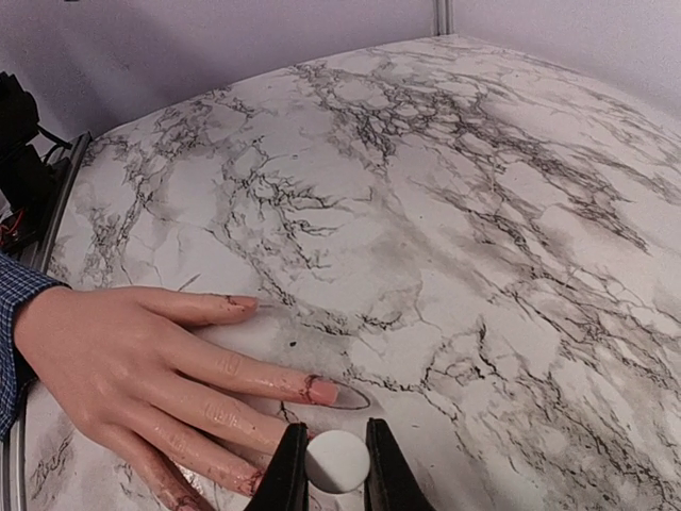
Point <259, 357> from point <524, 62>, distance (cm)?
56.1 cm
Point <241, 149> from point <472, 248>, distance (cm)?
23.2 cm
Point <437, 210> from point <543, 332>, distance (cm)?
10.4 cm
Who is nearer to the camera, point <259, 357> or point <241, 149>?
Point <259, 357>
